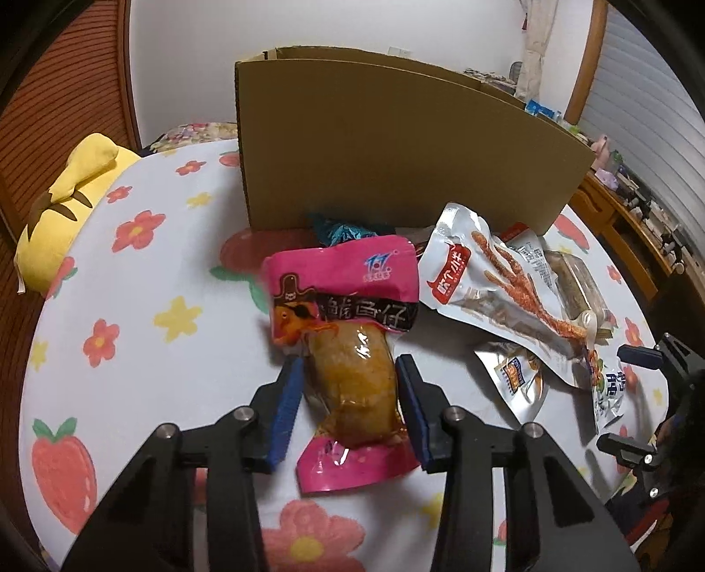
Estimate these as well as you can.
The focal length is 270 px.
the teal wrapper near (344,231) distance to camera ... 170 mm
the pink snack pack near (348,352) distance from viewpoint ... 105 mm
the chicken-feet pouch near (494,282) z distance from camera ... 140 mm
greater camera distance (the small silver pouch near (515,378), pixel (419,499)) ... the small silver pouch near (515,378)
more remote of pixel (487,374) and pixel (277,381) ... pixel (487,374)
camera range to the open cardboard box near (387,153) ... 151 mm
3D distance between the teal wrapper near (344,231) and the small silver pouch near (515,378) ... 139 mm
